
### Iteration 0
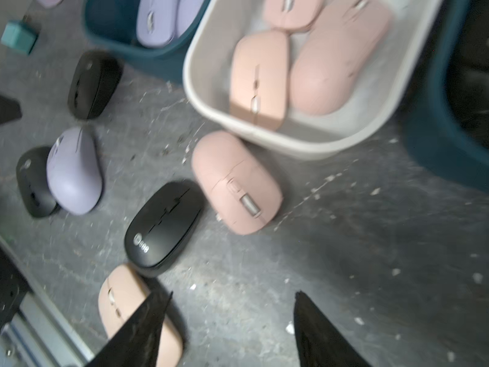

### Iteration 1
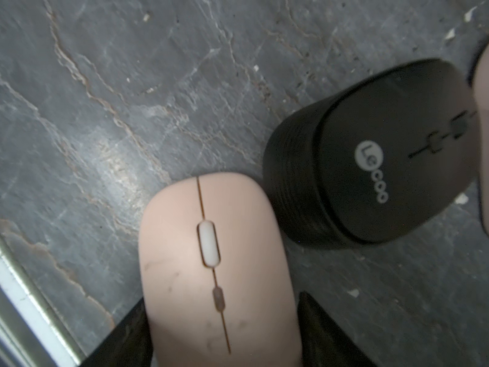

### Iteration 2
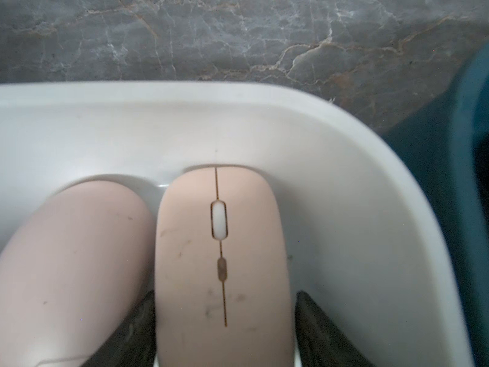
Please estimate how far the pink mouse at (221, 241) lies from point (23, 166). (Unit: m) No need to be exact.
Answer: approx. 0.07 metres
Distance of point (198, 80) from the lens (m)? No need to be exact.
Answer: approx. 0.12 metres
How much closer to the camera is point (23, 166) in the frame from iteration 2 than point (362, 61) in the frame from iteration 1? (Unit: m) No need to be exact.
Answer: 0.04 metres
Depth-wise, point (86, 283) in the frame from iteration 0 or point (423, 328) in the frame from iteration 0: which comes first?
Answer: point (423, 328) in the frame from iteration 0
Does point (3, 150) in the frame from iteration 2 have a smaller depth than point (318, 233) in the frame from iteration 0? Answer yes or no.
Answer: yes
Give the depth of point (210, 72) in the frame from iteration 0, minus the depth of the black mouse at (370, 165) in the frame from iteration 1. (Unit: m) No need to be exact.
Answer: 0.12 metres
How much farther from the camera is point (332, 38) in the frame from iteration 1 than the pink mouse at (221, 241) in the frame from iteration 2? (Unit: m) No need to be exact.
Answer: 0.02 metres
